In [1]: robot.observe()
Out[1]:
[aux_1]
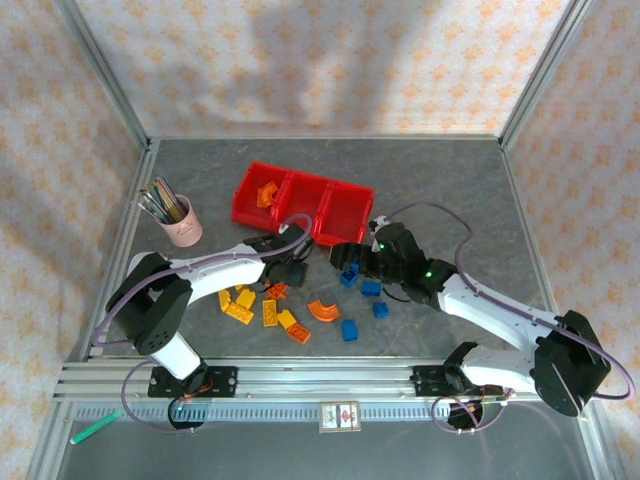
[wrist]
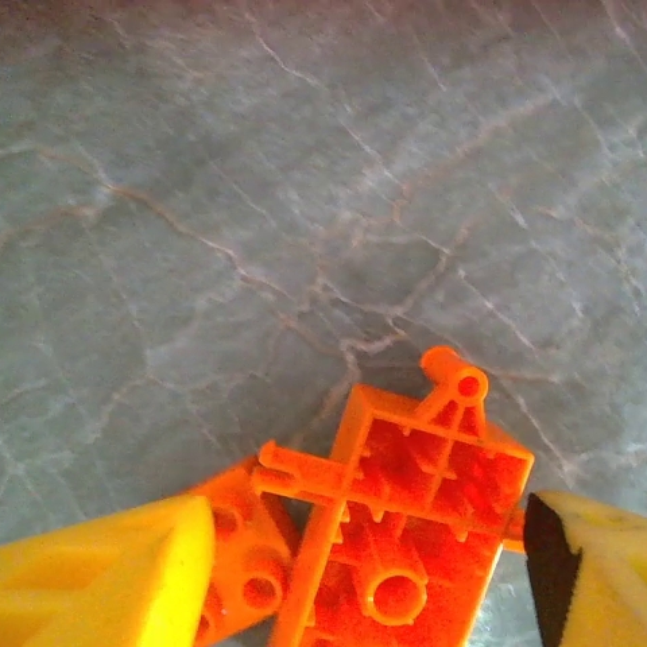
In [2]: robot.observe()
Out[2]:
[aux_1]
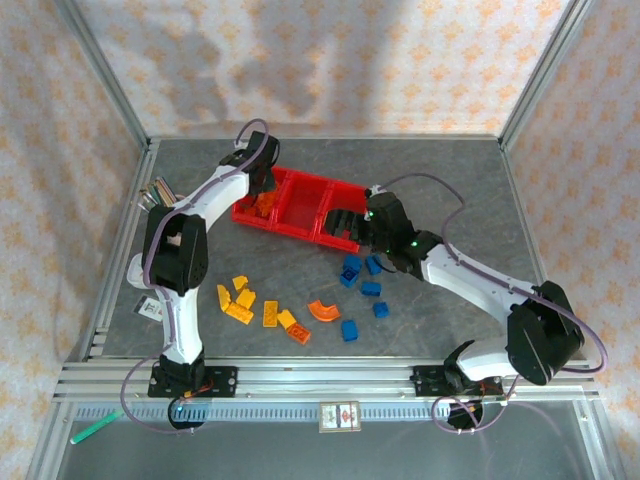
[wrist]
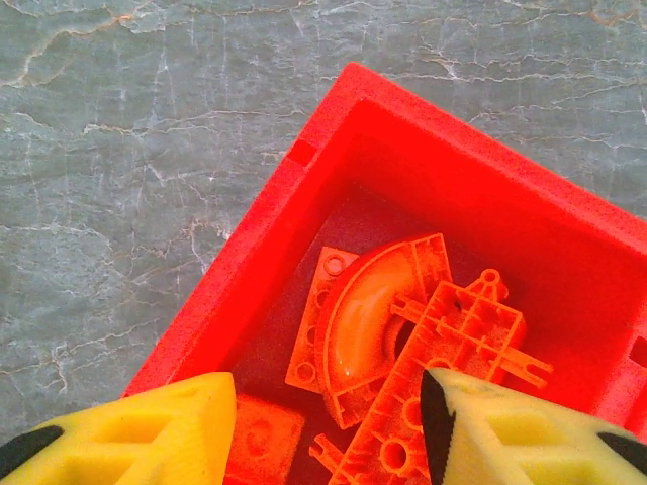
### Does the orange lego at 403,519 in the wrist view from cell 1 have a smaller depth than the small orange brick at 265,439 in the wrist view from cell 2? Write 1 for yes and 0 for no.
1

